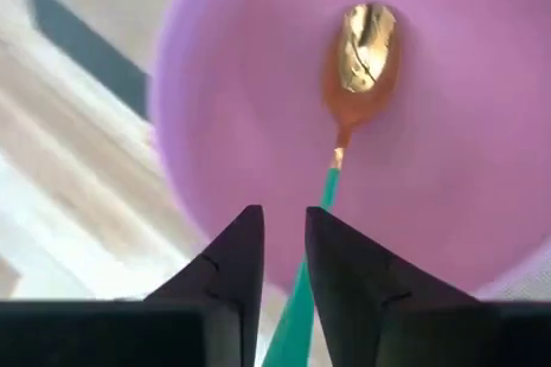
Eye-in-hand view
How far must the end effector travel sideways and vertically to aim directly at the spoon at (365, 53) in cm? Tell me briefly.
Go 4.3 cm right and 3.8 cm up.
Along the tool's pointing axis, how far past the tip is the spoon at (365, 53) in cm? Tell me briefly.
8.6 cm ahead.
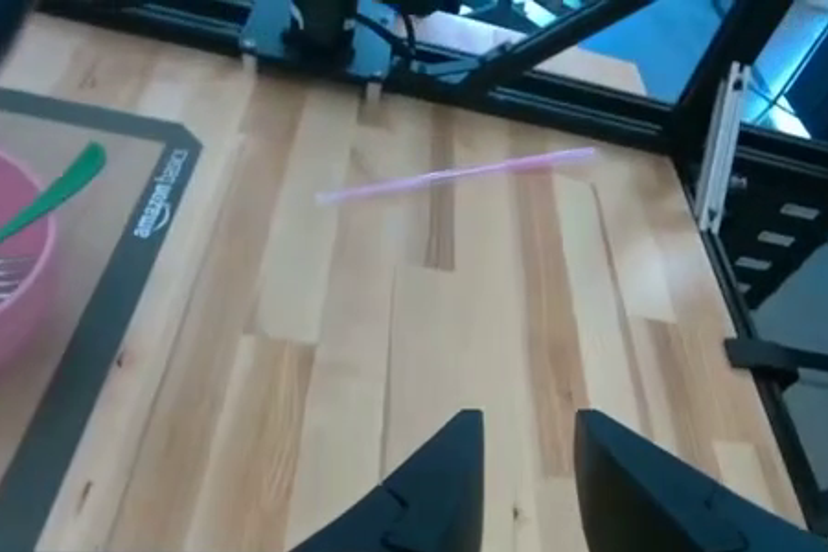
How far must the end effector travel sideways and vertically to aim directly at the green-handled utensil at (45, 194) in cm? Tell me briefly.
Go 22.1 cm left and 2.3 cm up.
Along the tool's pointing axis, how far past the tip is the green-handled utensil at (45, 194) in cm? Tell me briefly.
19.5 cm ahead.
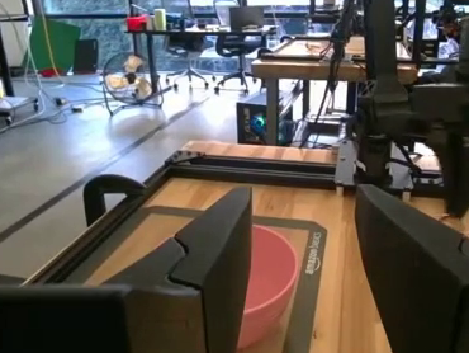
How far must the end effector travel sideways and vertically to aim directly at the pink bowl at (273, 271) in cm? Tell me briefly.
Go 0.7 cm left and 22.9 cm down.
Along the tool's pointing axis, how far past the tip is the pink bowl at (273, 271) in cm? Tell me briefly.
26.3 cm ahead.
